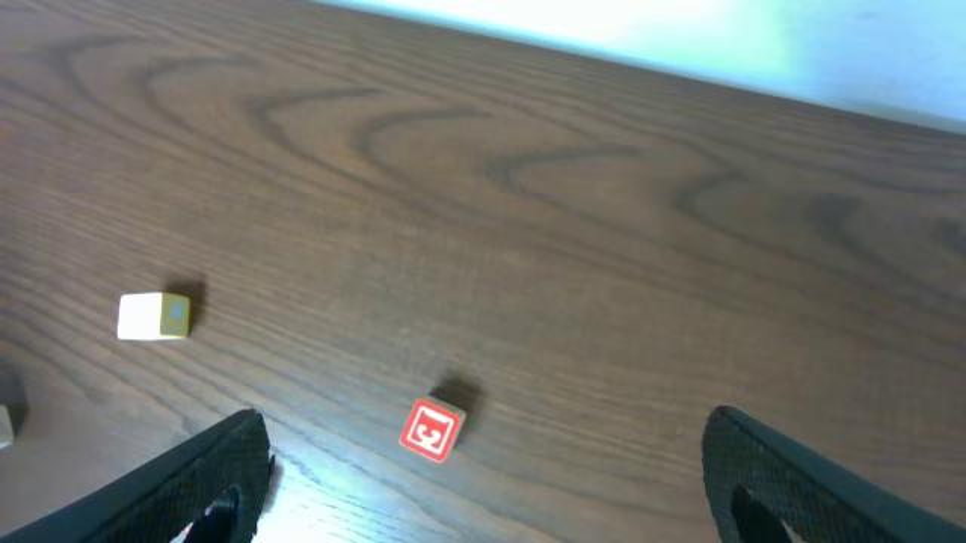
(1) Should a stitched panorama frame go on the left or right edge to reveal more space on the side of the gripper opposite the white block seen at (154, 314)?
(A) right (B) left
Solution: (A) right
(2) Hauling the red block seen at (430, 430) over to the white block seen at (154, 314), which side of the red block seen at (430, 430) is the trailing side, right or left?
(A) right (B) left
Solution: (A) right
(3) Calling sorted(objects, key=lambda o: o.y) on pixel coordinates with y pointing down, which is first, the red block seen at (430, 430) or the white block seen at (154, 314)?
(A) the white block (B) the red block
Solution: (A) the white block
